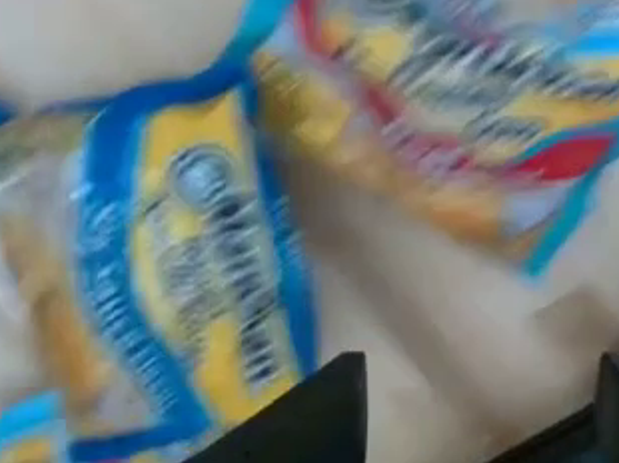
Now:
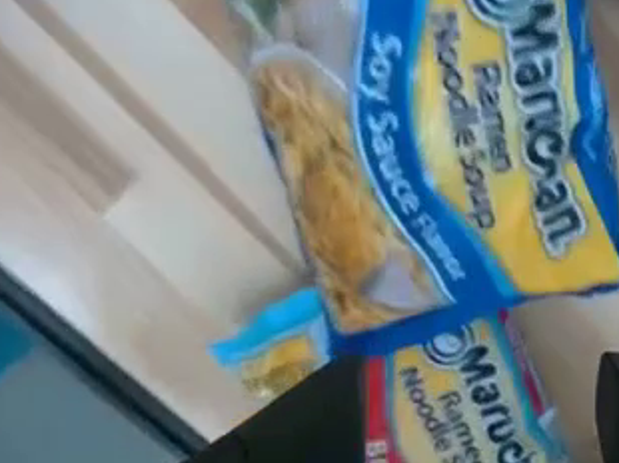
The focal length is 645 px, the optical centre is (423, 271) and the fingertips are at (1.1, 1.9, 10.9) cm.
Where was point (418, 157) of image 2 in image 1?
[136, 304]
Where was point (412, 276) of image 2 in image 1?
[130, 400]
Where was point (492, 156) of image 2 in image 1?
[200, 309]
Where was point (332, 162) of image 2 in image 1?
[62, 298]
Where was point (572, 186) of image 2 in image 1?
[273, 336]
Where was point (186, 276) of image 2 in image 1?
out of view
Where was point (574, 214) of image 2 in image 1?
[273, 359]
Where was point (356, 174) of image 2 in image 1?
[82, 312]
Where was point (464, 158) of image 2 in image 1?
[176, 308]
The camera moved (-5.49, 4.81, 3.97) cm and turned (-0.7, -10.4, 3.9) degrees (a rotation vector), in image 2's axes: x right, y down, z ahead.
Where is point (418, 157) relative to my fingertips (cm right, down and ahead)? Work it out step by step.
Same point in image 1: (136, 304)
Lens distortion: small
Corrected for the turn = (136, 304) rotated by (0.7, 10.4, -3.9) degrees = (270, 309)
Parallax in y = 309 - 157 = 152 px
Pixels from centre = 309 - 271 = 38 px
Depth = (focal length · move down - pixels from centre · move ahead) / parallax = (645 · 4.81 - 38 · 3.97) / 152 = (3102.45 - 150.86) / 152 = 2951.59 / 152 = 19.4 cm
Right of the camera = (x - centre x) · depth / focal length = (418 - 423) · 19.4 / 645 = -0.2 cm
Down from the camera = (y - centre y) · depth / focal length = (157 - 271) · 19.4 / 645 = -3.4 cm
From the fingertips = (right, down, depth) - fingertips = (-0.2, -3.4, 19.4) - (1.1, 1.9, 10.9) = (-1.3, -5.3, 8.5) cm
Between the fingers? no
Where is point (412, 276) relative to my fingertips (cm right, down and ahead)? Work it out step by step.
Same point in image 1: (130, 400)
Lens distortion: small
Corrected for the turn = (130, 400) rotated by (0.7, 10.4, -3.9) degrees = (271, 399)
Parallax in x = 271 - 412 = -141 px
Pixels from centre = 271 - 423 = -152 px
Depth = (focal length · move right - pixels from centre · move ahead) / parallax = (645 · (-5.49) - (-152) · 3.97) / (-141) = (-3541.05 - (-603.44)) / (-141) = -2937.61 / (-141) = 20.8 cm
Right of the camera = (x - centre x) · depth / focal length = (412 - 423) · 20.8 / 645 = -0.4 cm
Down from the camera = (y - centre y) · depth / focal length = (276 - 271) · 20.8 / 645 = 0.2 cm
From the fingertips = (right, down, depth) - fingertips = (-0.4, 0.2, 20.8) - (1.1, 1.9, 10.9) = (-1.5, -1.7, 9.9) cm
Between the fingers? no
